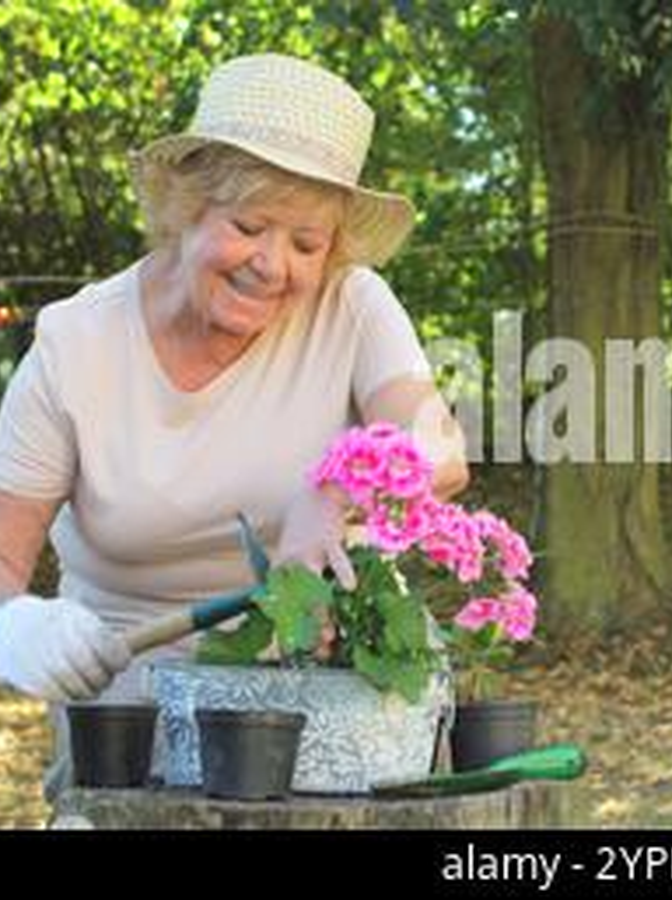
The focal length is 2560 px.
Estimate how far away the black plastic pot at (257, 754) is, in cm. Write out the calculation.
Edges: (196, 722), (305, 722)
Physical size ≈ 10.3 cm
Apparent size = 305 − 196 = 109 px
Distance = focal length × physical size / apparent size = 2560 × 10.3 / 109 = 241.9 cm
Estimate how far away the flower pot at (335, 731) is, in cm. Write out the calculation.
Edges: (150, 696), (451, 707)
Physical size ≈ 29.4 cm
Apparent size = √((451 − 150)² + (707 − 696)²) = 301 px
Distance = focal length × physical size / apparent size = 2560 × 29.4 / 301 = 250.0 cm
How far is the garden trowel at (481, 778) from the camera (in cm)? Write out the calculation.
Edges: (372, 788), (587, 758)
Physical size ≈ 22.1 cm
Apparent size = √((587 − 372)² + (788 − 758)²) = 217 px
Distance = focal length × physical size / apparent size = 2560 × 22.1 / 217 = 260.7 cm
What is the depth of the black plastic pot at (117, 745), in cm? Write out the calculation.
Edges: (69, 745), (154, 745)
Physical size ≈ 8.5 cm
Apparent size = 154 − 69 = 85 px
Distance = focal length × physical size / apparent size = 2560 × 8.5 / 85 = 256.0 cm
